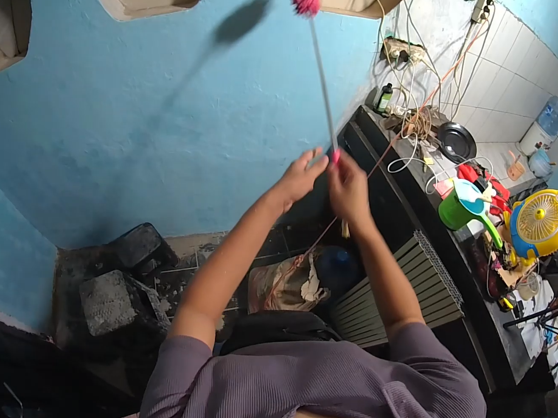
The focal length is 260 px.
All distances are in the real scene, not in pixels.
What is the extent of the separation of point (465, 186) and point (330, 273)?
815 millimetres

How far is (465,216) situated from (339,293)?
2.701 feet

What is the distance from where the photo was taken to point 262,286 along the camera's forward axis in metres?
1.31

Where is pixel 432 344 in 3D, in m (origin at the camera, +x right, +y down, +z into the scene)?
(0.212, 0.201, 0.291)

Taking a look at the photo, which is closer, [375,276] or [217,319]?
[217,319]

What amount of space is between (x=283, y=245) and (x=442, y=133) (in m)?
1.15

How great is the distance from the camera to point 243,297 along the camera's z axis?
4.794 feet

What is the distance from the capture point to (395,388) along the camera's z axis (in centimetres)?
18.3

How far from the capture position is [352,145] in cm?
114.3

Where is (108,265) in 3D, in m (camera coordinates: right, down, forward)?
(-1.108, 0.387, 1.411)

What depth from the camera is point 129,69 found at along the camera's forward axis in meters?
0.69

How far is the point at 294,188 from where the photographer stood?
1.374ft

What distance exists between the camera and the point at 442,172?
0.85 metres

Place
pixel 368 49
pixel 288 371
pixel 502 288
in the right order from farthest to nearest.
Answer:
1. pixel 368 49
2. pixel 502 288
3. pixel 288 371

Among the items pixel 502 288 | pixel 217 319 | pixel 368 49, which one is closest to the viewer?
pixel 217 319

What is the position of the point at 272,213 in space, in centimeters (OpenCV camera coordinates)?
(-1.0, 0.7, 42.3)

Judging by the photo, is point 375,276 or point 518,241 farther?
point 518,241

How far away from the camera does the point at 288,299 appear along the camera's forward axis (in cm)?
122.1

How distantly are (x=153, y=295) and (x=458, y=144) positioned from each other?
1717 mm

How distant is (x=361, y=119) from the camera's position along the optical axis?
1.08m

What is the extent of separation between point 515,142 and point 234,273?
2731mm

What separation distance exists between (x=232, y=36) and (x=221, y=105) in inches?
11.20

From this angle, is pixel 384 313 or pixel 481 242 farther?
pixel 481 242
